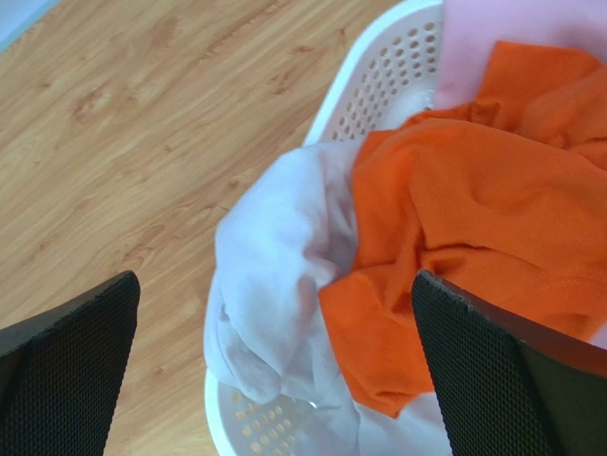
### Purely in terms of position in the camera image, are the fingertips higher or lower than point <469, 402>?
higher

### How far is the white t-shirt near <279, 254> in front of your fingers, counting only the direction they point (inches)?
3.3 inches

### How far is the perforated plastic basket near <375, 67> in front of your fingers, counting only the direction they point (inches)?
8.4 inches

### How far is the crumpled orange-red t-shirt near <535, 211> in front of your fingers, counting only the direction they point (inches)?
2.5 inches

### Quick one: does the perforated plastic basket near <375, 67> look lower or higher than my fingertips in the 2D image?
higher

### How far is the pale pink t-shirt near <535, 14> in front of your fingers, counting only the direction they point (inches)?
7.1 inches

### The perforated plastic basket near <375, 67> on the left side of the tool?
no

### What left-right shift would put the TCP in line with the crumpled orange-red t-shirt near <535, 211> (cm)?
right: 12.5 centimetres

